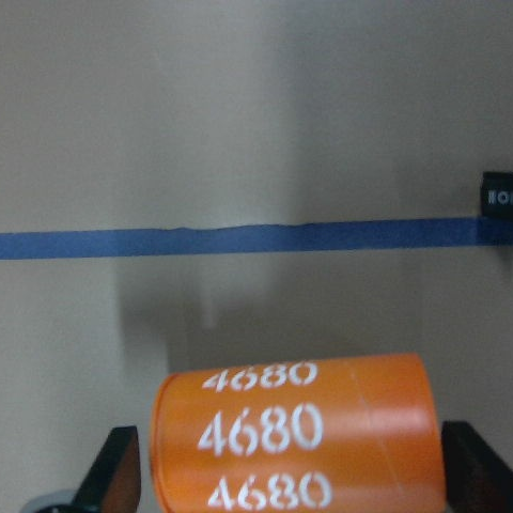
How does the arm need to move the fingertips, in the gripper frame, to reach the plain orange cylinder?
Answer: 0.2 inches to the right, 0.6 inches up and 1.2 inches back
